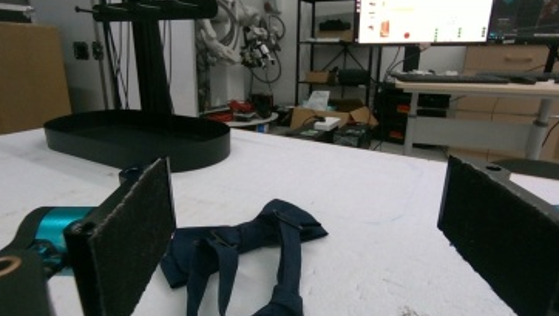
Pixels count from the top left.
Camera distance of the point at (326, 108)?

2.85 meters or so.

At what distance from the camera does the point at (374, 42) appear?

The depth is 1.70 meters.

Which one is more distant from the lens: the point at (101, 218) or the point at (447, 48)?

The point at (447, 48) is farther.

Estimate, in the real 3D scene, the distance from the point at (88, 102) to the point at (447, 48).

My estimate is 2.78 meters.

